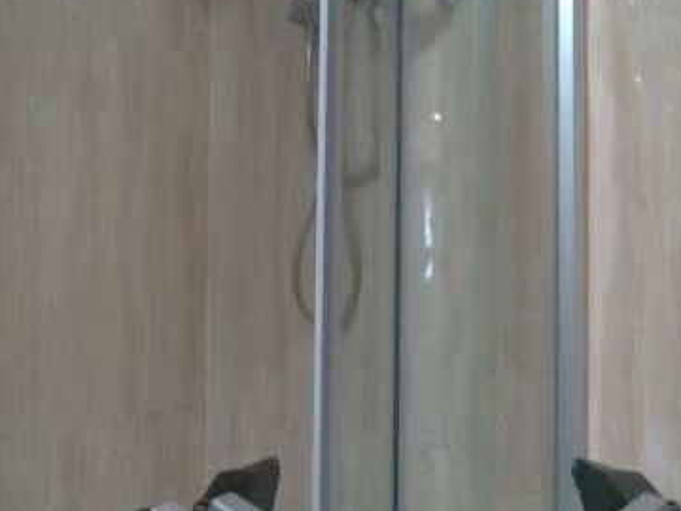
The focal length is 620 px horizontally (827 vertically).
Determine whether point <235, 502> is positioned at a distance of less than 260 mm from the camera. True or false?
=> True.
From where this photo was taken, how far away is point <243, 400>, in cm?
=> 128.6 cm.
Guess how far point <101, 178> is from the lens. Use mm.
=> 1260 mm.
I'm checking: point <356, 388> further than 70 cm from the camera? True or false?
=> True.
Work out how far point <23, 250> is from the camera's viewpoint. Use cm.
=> 115.8 cm.
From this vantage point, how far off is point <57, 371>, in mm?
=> 1191 mm.
